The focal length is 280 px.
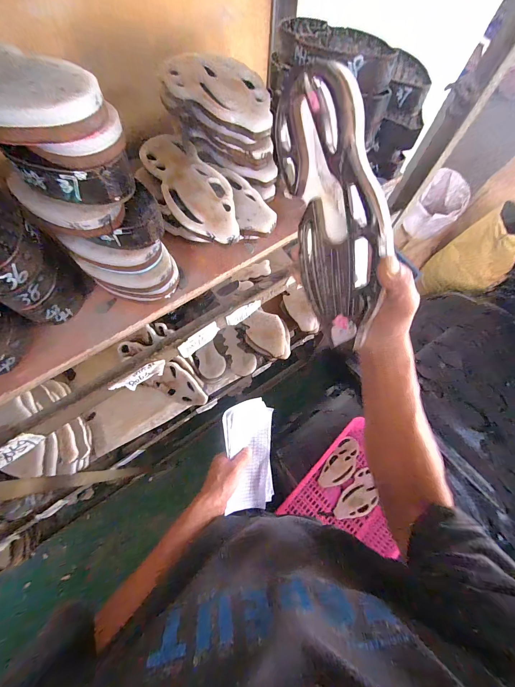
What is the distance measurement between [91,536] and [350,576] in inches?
56.47

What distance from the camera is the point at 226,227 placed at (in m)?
0.405

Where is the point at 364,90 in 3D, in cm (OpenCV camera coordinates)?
(14.7, -34.6, 37.8)

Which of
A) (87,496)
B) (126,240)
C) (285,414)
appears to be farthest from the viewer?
(285,414)

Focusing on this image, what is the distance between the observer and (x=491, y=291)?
1.330 meters

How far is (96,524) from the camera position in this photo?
1.250 m

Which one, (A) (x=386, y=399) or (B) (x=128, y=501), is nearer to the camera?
(A) (x=386, y=399)

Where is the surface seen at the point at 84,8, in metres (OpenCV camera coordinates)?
(-0.262, -0.506, 0.417)

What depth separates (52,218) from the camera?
0.916 ft

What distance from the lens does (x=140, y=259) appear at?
35.2 cm

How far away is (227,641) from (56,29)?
76.0cm

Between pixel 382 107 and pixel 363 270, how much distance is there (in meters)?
0.296

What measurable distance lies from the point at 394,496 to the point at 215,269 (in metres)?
0.412

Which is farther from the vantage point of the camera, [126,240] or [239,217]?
[239,217]

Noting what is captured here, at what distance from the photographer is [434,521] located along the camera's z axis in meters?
0.314

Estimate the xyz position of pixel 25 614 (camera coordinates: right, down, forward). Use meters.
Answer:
(-0.973, 1.137, 1.158)

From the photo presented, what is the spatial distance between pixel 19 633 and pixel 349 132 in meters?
1.949

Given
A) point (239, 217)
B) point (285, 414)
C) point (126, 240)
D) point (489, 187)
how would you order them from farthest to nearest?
1. point (489, 187)
2. point (285, 414)
3. point (239, 217)
4. point (126, 240)

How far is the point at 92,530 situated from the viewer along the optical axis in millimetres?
1245

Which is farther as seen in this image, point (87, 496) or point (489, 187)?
point (489, 187)

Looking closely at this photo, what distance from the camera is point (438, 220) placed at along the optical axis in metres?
1.466

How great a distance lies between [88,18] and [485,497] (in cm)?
160.5

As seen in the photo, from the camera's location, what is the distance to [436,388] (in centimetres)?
119.4
